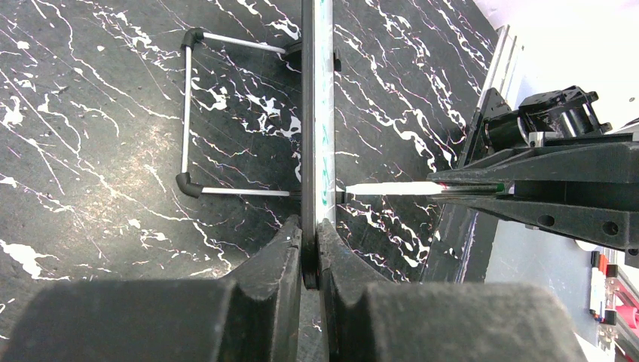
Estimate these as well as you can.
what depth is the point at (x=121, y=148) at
0.259 meters or so.
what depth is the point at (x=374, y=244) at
0.380 meters or so.
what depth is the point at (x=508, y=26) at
0.667 meters or so.
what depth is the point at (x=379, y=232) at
0.387 meters or so.
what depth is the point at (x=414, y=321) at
0.031 meters or so.
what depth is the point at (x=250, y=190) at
0.308 meters or so.
